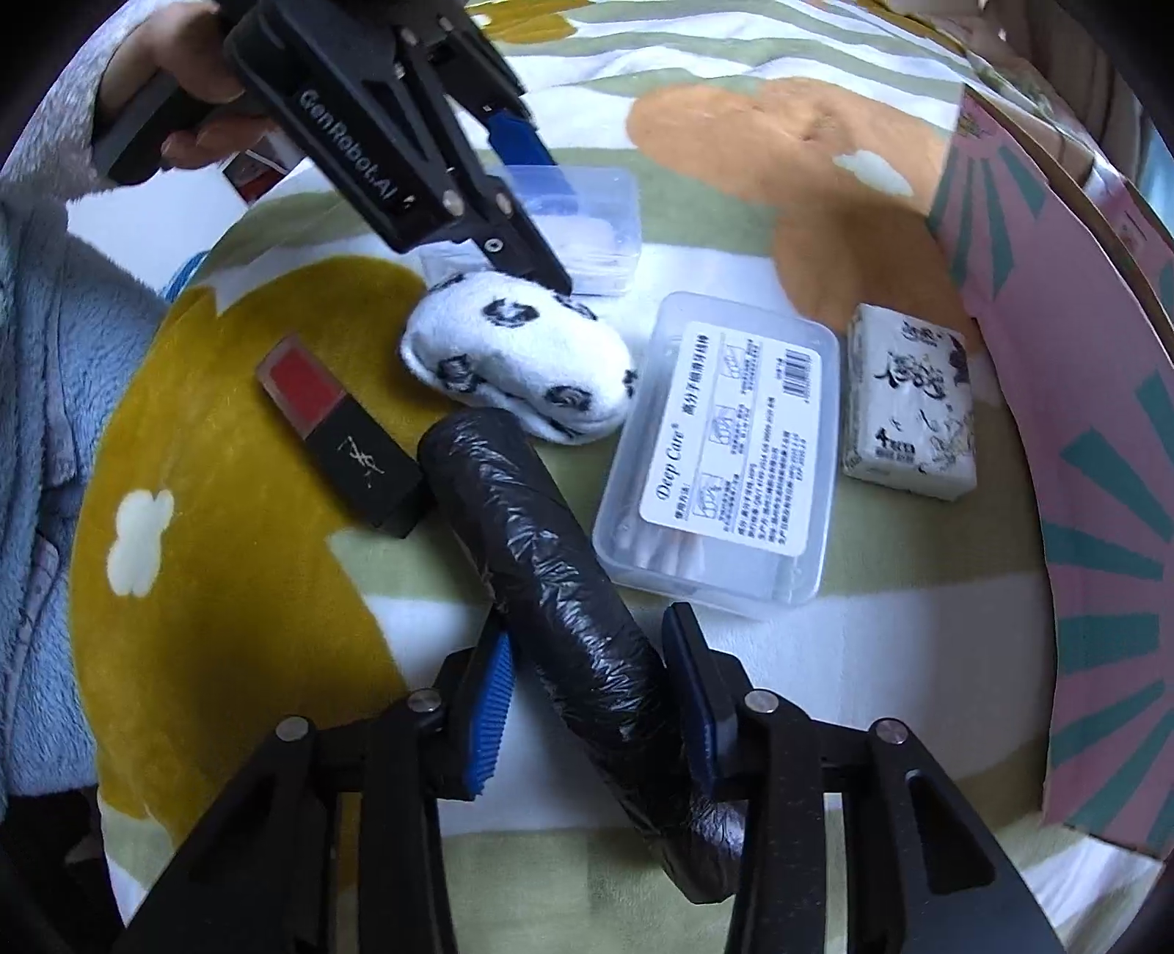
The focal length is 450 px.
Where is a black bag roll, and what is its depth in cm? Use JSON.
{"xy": [596, 664], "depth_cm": 9.3}
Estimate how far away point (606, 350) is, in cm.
11.6
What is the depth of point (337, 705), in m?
0.103
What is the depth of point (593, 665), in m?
0.093
